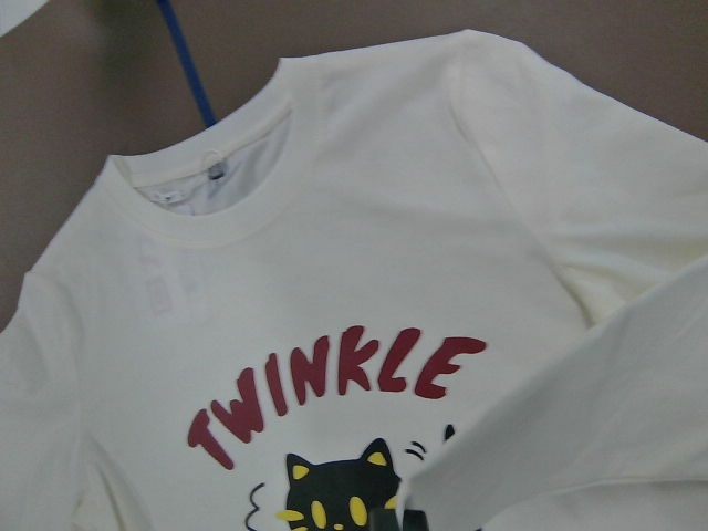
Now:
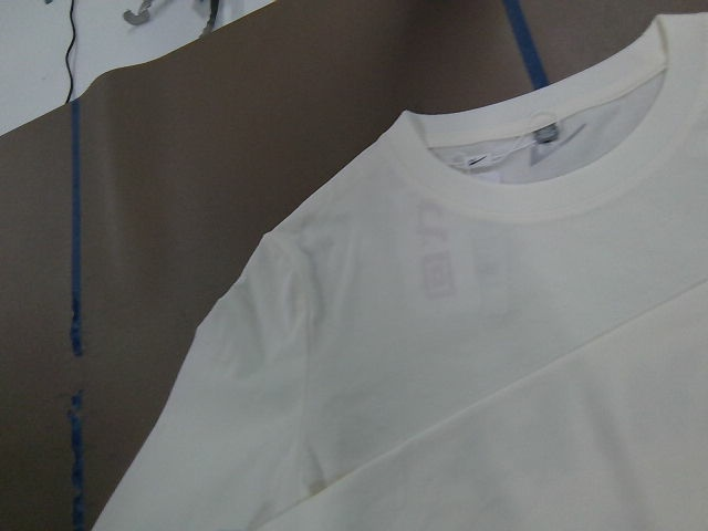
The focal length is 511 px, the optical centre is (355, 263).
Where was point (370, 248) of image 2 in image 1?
[106, 278]
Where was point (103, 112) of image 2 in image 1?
out of view
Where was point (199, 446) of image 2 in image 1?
[16, 446]
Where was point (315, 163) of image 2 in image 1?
[53, 206]
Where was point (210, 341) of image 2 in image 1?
[6, 366]
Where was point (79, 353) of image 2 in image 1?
out of view
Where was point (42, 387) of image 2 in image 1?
out of view
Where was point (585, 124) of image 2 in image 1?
[242, 160]
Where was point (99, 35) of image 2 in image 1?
out of view
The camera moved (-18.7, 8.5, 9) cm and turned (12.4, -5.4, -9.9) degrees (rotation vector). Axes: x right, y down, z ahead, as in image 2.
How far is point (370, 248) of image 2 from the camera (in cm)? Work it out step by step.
Same point in image 1: (106, 278)
Lens distortion: small
Corrected for the turn = (106, 278) rotated by (-12.4, 5.4, 9.9) degrees = (150, 349)
Parallax in x = 150 - 370 = -220 px
Pixels from centre = 150 - 355 = -205 px
Depth = (focal length * move right - pixels from centre * move ahead) / parallax = (511 * (-18.7) - (-205) * 9) / (-220) = (-9555.7 - (-1845)) / (-220) = -7710.7 / (-220) = 35.0 cm
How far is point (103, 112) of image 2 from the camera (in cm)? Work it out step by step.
Same point in image 1: out of view, so can't triangulate
Depth ~ 48.2 cm
